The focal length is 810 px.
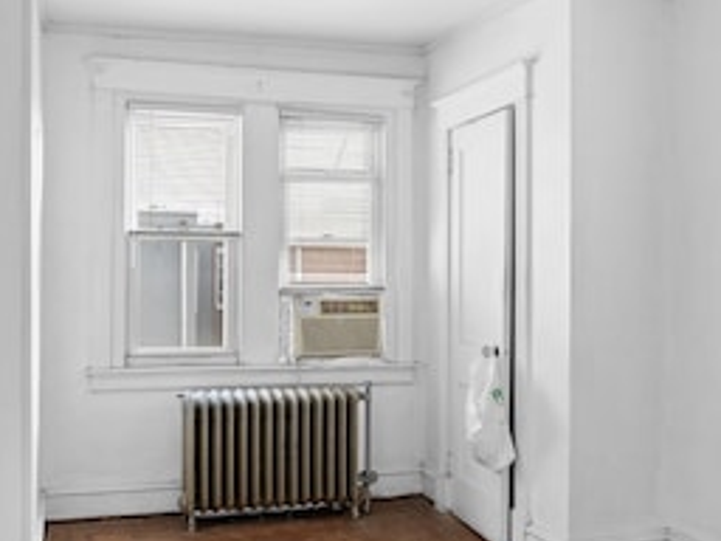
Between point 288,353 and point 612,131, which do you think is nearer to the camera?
point 612,131

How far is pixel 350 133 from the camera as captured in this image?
4.83 m

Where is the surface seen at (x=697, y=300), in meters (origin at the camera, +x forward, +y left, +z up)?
(3.73, -1.42, -0.12)

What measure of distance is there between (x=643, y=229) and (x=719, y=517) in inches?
49.1

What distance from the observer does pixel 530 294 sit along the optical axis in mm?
3971

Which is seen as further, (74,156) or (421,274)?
(421,274)

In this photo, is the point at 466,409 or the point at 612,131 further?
the point at 466,409

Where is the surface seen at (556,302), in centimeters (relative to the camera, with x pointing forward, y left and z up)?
(378, -85, -14)

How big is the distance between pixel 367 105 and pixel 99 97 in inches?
59.9

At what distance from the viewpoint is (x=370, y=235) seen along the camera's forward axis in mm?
4885

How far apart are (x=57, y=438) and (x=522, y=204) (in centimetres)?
265

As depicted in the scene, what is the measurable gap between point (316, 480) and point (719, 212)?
7.60 feet

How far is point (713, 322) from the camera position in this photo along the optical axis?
3.66 m

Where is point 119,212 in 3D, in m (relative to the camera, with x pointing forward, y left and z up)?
(4.26, 1.31, 0.31)

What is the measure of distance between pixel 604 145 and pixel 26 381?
2.61 meters

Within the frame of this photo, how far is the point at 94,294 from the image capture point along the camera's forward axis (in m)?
4.22

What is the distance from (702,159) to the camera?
12.1 feet

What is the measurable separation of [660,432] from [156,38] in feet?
10.4

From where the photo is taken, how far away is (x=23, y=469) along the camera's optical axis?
2816 millimetres

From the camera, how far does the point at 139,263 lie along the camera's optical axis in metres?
4.39

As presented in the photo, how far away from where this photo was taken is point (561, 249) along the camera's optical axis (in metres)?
3.73
